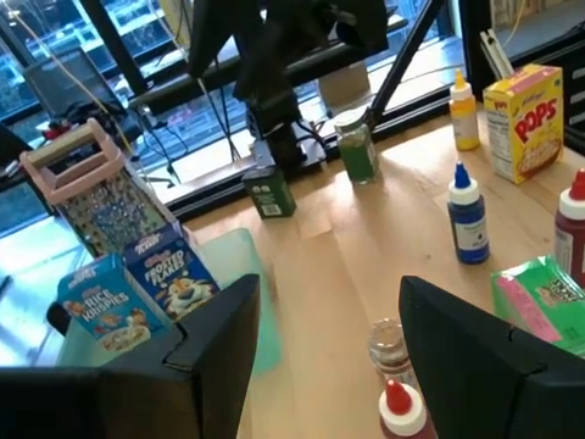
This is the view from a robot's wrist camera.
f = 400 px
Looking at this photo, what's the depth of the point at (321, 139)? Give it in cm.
73.0
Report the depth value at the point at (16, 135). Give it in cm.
189.0
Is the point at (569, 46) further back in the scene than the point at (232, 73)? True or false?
false
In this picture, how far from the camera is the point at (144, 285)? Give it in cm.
46.5
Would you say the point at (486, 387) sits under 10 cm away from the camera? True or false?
true
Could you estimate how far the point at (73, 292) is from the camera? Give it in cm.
44.5
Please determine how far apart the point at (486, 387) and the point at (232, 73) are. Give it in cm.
108.0
